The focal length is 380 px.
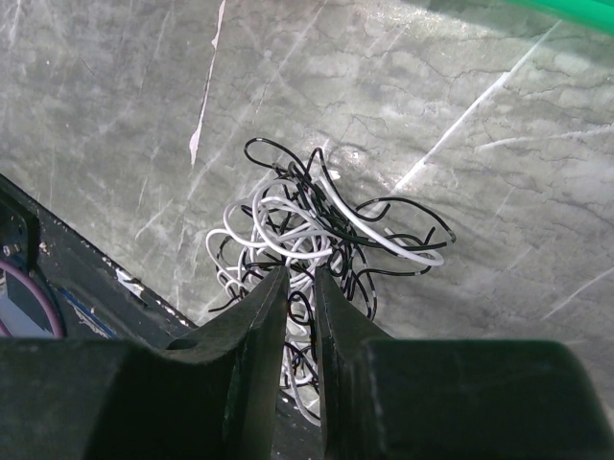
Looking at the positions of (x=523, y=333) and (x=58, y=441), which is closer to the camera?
(x=58, y=441)

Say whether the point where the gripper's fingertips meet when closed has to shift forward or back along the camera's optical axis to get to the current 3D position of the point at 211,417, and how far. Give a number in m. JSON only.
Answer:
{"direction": "back", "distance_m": 0.094}

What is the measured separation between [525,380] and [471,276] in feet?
0.438

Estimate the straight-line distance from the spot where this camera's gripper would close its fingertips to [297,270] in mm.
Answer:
42

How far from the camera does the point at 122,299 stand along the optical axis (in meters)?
0.285

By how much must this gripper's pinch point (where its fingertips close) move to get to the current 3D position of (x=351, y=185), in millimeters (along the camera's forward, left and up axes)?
(24, -22, 38)

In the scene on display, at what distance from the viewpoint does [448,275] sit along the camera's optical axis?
0.160 m

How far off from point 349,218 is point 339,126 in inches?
1.64

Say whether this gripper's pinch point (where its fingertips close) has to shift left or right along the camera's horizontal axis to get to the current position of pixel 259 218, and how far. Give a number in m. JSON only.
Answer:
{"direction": "left", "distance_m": 0.021}

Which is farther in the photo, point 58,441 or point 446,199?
point 446,199

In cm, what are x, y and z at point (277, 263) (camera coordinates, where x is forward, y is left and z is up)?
(19.6, 1.9, -1.8)

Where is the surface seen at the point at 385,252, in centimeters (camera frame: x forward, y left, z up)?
(17.2, -3.2, -1.1)

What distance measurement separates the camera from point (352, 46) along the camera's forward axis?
0.158 meters

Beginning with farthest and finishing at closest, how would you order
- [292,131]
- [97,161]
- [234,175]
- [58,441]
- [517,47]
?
[97,161] → [234,175] → [292,131] → [517,47] → [58,441]

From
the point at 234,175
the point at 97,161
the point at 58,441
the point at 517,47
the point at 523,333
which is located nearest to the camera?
the point at 58,441

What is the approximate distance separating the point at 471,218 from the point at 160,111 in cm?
18.1

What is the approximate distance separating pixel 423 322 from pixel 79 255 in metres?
0.274

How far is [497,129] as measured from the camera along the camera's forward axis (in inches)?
5.47

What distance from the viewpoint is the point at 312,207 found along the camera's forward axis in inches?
6.87

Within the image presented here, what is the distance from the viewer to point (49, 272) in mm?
330

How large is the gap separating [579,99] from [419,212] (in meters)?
0.067

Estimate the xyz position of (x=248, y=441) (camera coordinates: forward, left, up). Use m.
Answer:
(0.072, 0.013, -0.041)

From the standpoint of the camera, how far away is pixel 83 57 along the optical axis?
0.801 feet

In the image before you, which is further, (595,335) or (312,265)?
(312,265)

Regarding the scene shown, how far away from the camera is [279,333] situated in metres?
0.116

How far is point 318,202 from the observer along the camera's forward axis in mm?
175

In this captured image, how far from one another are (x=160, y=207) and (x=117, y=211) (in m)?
0.047
